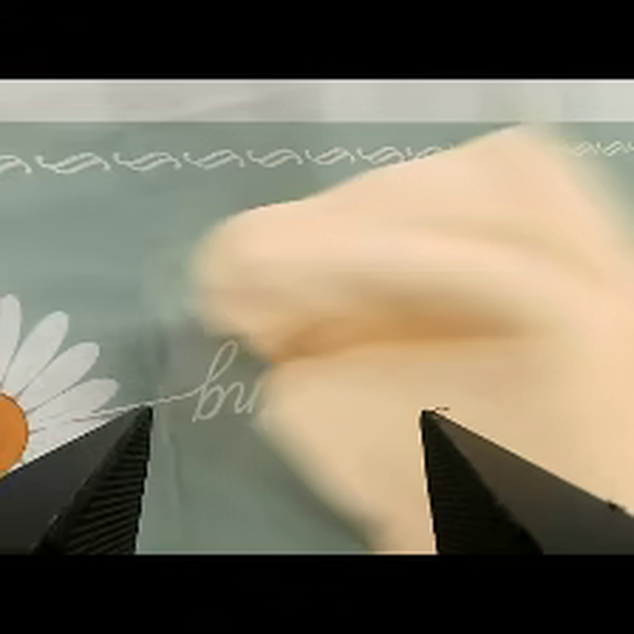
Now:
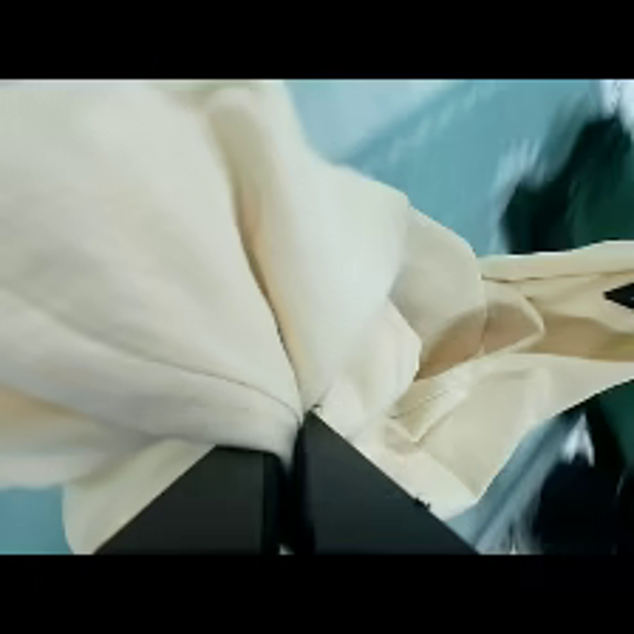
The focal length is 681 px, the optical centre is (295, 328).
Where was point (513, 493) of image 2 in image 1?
out of view
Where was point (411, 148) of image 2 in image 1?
out of view
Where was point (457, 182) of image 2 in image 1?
out of view
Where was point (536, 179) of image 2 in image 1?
out of view
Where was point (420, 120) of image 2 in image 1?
out of view
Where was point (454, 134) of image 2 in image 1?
out of view
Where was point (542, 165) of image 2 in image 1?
out of view
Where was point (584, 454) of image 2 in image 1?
out of view
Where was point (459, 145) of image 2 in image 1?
out of view
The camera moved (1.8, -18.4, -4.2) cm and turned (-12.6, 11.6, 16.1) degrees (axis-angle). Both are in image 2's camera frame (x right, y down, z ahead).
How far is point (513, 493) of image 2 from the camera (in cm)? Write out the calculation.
Same point in image 1: out of view, so can't triangulate
Estimated depth: about 62.6 cm
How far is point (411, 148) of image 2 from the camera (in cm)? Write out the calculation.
Same point in image 1: out of view, so can't triangulate
Estimated depth: about 52.1 cm
